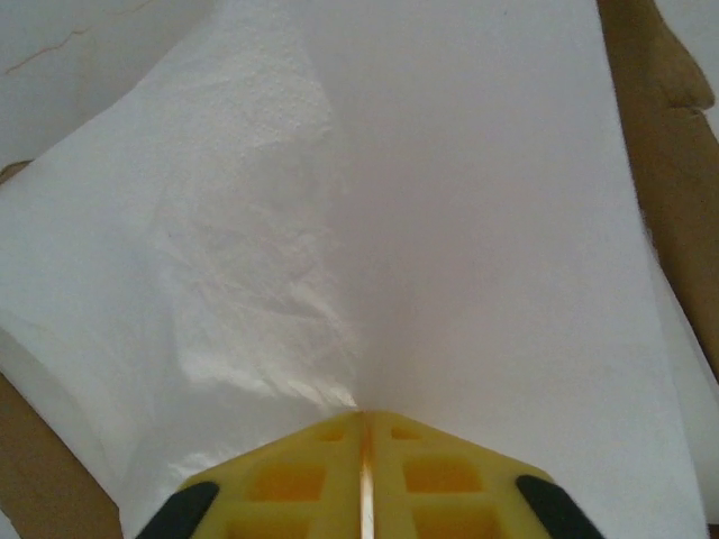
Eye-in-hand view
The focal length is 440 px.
Current distance from fingertips to the white napkin at x=449, y=224, in inches? Number only. -> 2.5
